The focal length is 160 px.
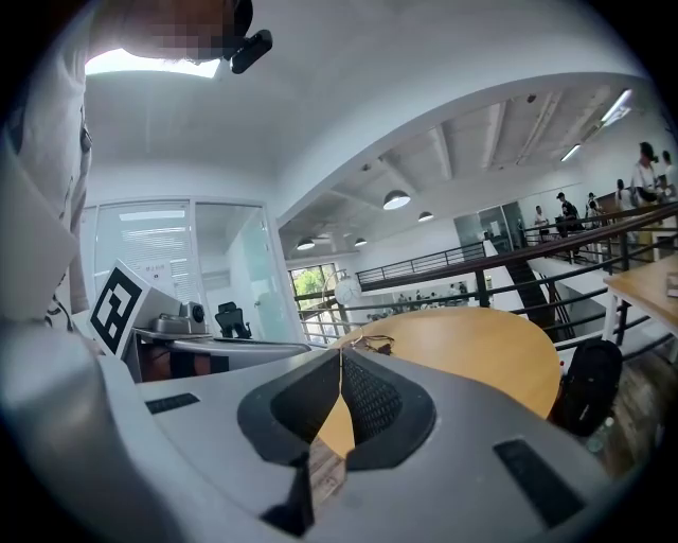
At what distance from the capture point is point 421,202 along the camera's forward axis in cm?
536.4

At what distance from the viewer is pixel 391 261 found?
6.561 meters

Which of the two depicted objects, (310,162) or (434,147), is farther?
(434,147)

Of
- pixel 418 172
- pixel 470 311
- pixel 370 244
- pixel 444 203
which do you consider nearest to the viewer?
pixel 470 311

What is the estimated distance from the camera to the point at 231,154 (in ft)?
5.461

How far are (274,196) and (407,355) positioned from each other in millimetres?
2460

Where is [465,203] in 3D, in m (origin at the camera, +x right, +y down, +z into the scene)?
(4.368, -2.381, 4.523)

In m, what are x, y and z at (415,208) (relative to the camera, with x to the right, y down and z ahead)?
(2.848, -2.377, 5.520)

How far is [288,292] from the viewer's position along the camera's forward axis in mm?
2053

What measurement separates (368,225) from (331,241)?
168.8cm

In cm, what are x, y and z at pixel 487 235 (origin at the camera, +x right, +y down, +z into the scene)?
(523.6, -125.4, 445.0)

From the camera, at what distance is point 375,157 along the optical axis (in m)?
1.361

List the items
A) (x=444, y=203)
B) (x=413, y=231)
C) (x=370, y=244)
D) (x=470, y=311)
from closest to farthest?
(x=470, y=311) → (x=444, y=203) → (x=413, y=231) → (x=370, y=244)

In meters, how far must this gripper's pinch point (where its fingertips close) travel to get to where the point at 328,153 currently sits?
1.904

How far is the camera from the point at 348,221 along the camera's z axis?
18.906 ft

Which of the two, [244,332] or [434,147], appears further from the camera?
[434,147]

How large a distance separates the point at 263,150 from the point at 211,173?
3.209ft

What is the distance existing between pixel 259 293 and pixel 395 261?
5.495 meters

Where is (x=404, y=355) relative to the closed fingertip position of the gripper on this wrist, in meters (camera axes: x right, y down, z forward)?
(0.268, 0.293, 0.481)

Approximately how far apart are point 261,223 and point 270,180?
26.78 inches

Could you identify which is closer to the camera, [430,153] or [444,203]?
[430,153]

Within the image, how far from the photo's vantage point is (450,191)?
4696 mm

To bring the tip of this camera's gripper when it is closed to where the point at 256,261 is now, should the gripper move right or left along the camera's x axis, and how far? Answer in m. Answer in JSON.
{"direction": "left", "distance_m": 1.271}

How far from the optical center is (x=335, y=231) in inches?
227.21

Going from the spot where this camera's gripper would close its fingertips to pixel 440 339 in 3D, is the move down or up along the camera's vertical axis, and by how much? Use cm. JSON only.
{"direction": "down", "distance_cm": 25.0}

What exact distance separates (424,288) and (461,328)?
5.355 metres

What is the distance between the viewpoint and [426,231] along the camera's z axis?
5.711 metres
